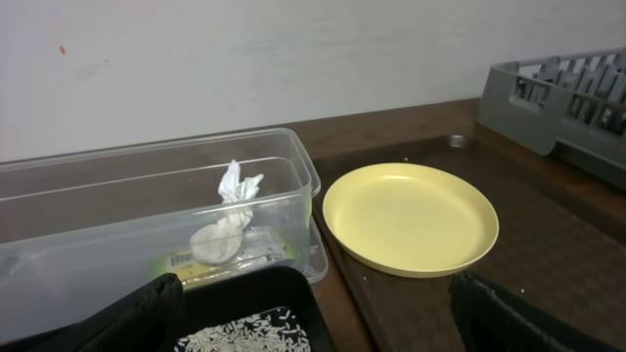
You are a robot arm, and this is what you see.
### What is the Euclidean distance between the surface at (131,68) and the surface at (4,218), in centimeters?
Approx. 28.7cm.

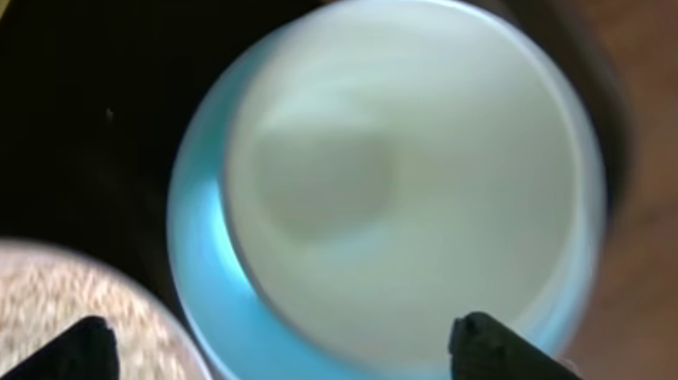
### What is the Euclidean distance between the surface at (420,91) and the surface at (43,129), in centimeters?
Approx. 12.3cm.

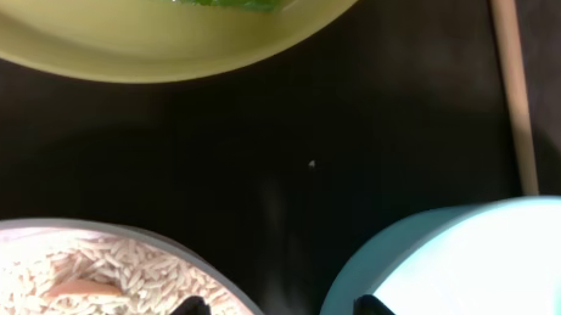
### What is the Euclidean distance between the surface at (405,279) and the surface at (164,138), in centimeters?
Approx. 9.3cm.

